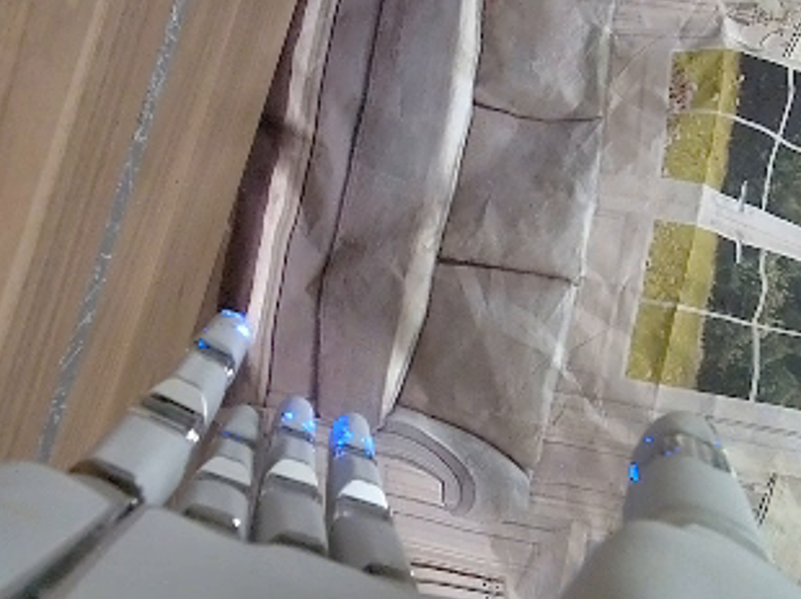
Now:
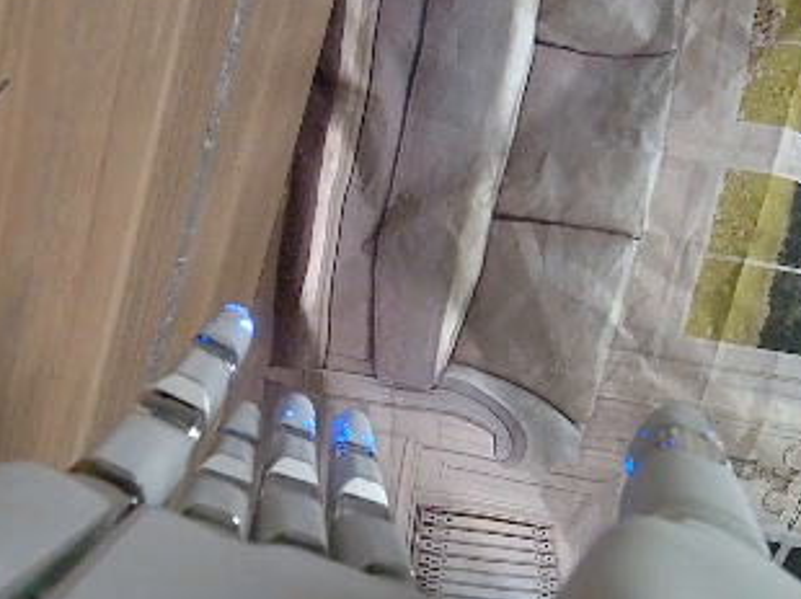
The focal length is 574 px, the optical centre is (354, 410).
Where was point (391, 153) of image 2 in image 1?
[336, 199]
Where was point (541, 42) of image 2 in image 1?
[479, 104]
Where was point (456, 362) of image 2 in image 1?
[402, 406]
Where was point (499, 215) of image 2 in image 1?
[443, 259]
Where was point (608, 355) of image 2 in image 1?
[553, 398]
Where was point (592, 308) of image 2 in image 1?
[536, 351]
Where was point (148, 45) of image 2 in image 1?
out of view
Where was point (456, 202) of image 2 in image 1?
[400, 247]
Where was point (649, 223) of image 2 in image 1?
[586, 269]
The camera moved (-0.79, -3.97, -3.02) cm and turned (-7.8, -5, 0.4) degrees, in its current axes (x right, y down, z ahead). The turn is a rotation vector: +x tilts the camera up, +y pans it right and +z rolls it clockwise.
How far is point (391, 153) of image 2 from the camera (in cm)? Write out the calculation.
Same point in image 1: (336, 199)
Lens distortion: small, but non-square pixels can throw off triangulation
Depth ~ 62.6 cm
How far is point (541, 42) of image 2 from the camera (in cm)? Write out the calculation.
Same point in image 1: (479, 104)
Lens distortion: small, but non-square pixels can throw off triangulation
Depth ~ 61.5 cm
